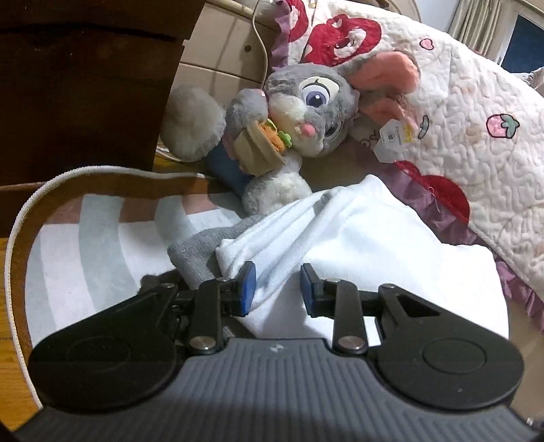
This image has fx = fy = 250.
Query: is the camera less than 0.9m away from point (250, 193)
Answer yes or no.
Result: yes
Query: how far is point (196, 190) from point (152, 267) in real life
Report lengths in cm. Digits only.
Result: 19
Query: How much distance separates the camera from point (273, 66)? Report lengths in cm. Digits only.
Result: 53
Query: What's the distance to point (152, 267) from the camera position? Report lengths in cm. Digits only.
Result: 30
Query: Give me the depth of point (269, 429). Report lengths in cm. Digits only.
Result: 4
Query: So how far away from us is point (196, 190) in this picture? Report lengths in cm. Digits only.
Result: 45
